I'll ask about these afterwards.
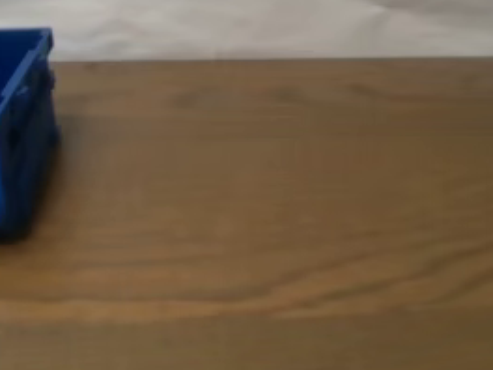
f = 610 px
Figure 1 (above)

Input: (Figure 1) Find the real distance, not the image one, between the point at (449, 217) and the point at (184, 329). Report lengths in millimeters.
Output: 193
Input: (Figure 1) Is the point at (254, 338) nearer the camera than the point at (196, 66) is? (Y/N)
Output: Y
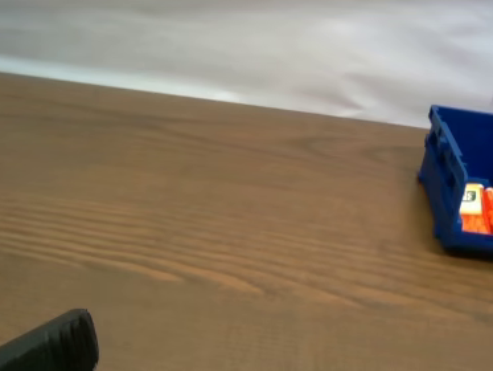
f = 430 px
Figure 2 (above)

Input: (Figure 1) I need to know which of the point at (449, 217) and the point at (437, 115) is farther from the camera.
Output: point at (437, 115)
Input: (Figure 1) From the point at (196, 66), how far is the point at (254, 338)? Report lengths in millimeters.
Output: 349
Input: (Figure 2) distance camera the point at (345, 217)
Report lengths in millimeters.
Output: 411
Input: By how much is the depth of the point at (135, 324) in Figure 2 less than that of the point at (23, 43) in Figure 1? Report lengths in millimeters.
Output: 153
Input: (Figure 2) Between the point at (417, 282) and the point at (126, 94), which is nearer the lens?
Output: point at (417, 282)
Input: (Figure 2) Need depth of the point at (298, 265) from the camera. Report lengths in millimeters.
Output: 354
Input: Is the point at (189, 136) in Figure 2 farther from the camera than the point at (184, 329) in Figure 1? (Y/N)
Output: Y
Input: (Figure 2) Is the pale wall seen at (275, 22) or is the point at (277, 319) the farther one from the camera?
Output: pale wall seen at (275, 22)
